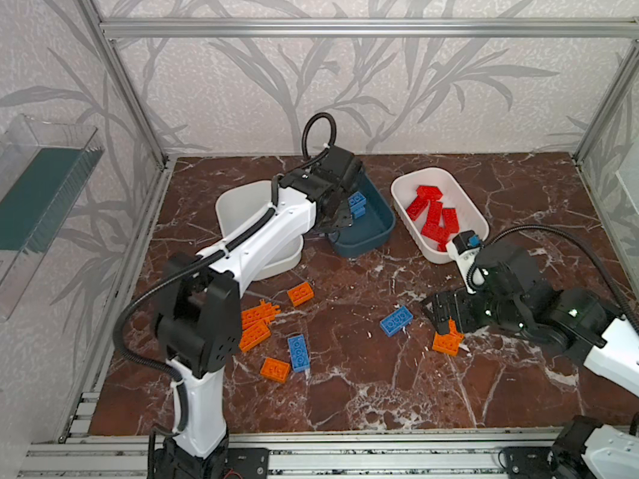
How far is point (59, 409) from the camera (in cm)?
85.6
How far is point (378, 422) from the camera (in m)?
0.806
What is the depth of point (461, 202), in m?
1.079
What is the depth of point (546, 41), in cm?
101.8
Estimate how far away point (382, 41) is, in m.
1.015
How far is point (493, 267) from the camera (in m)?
0.576
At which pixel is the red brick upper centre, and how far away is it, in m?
(424, 194), 1.096 m
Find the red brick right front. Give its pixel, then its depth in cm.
(417, 207), 108.7 cm
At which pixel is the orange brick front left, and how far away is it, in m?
(275, 369), 0.850 m
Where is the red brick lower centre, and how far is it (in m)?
(432, 229), 1.057 m
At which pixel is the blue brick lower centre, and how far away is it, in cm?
(391, 324), 90.8 cm
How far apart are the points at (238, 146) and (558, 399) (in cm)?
97.4
